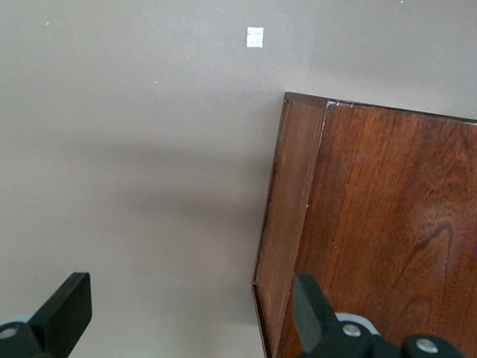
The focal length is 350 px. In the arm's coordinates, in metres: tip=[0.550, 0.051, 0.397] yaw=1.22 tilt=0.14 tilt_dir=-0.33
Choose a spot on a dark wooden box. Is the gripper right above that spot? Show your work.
Dark wooden box: at (381, 208)
Where the gripper would land: (207, 135)
Offset right in the image ~ 0.187 m
Offset up in the image ~ -0.046 m
Image right, in the arm's axes = (cos(yaw), sin(yaw)) = (cos(1.22), sin(1.22)) = (0.344, 0.939)
Image up, in the arm's axes = (-sin(yaw), cos(yaw)) = (-0.939, 0.344)
Move = offset right * image right + offset up * image up = 0.187 * (0.344, 0.939) + (-0.046) * (-0.939, 0.344) = (0.108, 0.160) m
Goal = tip + move = (0.550, 0.051) + (0.108, 0.160) = (0.658, 0.211) m
Distance to move = sqrt(0.108**2 + 0.160**2) = 0.193 m
Lined up (within 0.02 m)? 0.193 >= 0.02, so no
